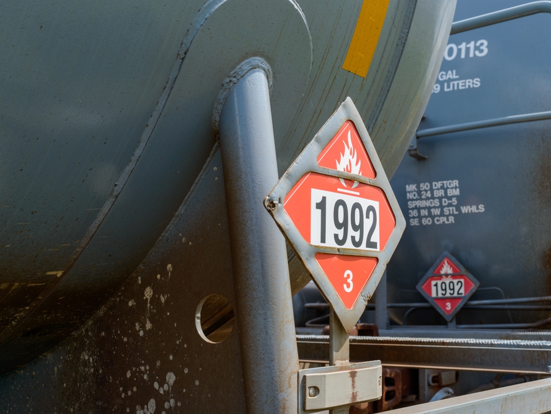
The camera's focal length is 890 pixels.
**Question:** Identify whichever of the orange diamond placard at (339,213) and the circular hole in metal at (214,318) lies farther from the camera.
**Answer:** circular hole in metal

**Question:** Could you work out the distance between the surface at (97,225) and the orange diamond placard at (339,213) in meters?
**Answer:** 0.40

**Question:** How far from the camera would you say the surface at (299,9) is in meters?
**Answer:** 1.54

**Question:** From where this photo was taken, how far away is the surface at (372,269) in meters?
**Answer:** 1.44

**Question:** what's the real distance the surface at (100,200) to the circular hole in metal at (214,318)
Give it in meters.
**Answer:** 0.32

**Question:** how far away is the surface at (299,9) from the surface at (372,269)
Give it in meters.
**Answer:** 0.47

